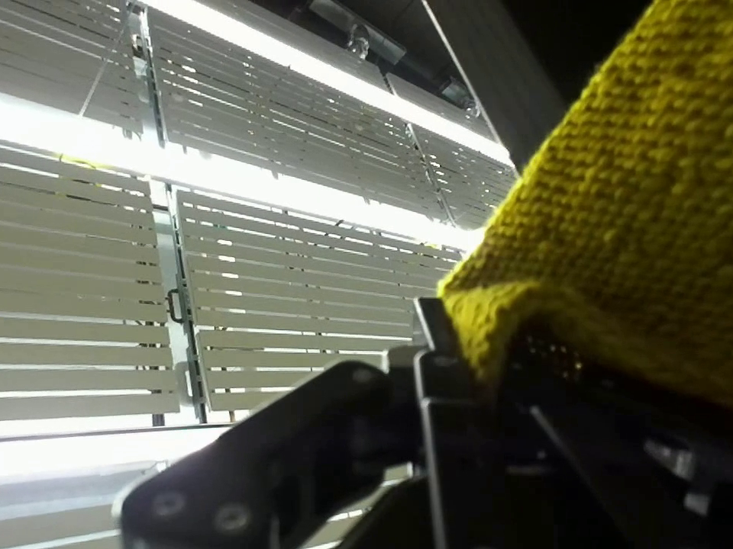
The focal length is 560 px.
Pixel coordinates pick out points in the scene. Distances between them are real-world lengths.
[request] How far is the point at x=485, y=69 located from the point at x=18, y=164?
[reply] around 3.52 metres
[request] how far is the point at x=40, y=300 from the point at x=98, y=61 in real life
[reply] around 1.85 metres
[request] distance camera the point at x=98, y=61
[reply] around 3.75 metres
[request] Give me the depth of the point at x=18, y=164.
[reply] around 3.06 metres
